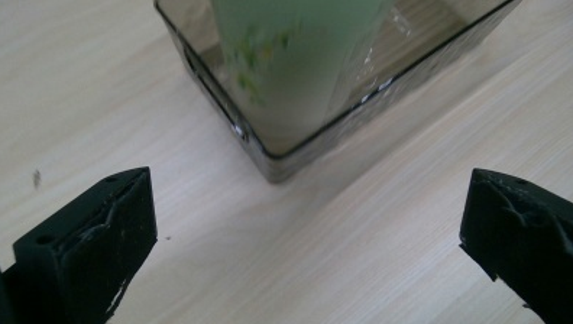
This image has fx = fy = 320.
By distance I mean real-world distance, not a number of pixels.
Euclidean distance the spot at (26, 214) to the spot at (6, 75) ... 13.9 centimetres.
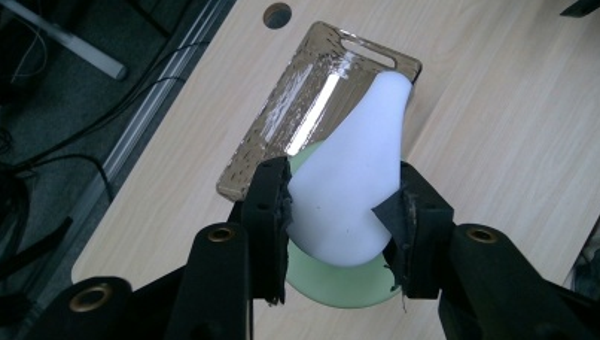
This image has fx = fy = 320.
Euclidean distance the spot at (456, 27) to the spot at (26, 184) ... 168.7 centimetres.
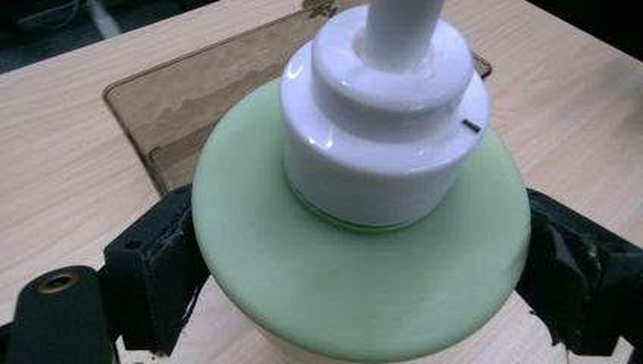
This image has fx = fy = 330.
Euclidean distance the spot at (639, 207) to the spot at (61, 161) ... 51.4 centimetres.
